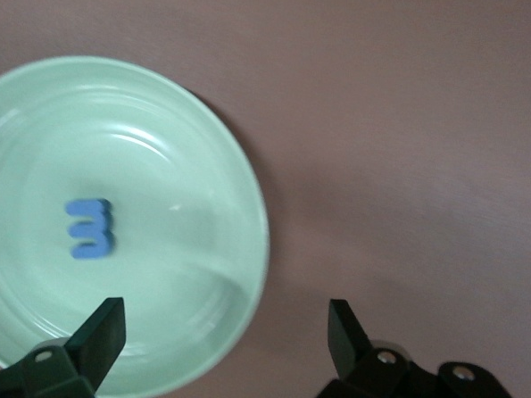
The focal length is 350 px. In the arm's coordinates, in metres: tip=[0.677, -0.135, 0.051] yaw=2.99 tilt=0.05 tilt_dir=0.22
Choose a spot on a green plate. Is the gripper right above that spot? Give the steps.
Green plate: pixel (65, 129)
Going straight down, the gripper lands at: (233, 287)
Error right in the picture ≈ -0.101 m
Error up in the picture ≈ 0.094 m
Picture right, in the arm's axes = (cos(yaw), sin(yaw)) = (cos(2.99), sin(2.99)) = (-0.989, 0.151)
Picture up, in the arm's axes = (-sin(yaw), cos(yaw)) = (-0.151, -0.989)
Move = error right · picture right + error up · picture up = -0.101 · (-0.989, 0.151) + 0.094 · (-0.151, -0.989) = (0.086, -0.108) m
New position = tip + move = (0.677, -0.135) + (0.086, -0.108) = (0.763, -0.243) m
Distance to move = √(0.086² + (-0.108)²) = 0.138 m
Lined up (within 0.02 m)? 0.138 ≥ 0.02, so no
